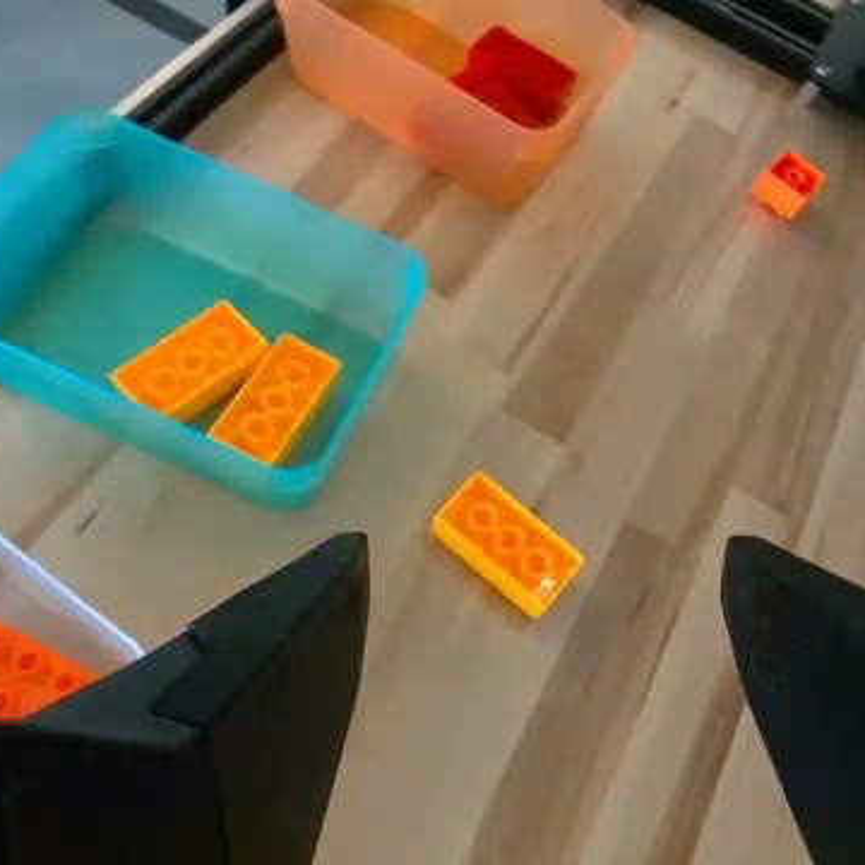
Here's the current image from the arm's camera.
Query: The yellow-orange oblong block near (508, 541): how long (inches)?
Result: 2.7 in
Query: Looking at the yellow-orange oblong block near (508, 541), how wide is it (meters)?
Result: 0.039 m
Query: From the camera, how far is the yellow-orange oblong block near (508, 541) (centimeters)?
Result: 35.8 cm
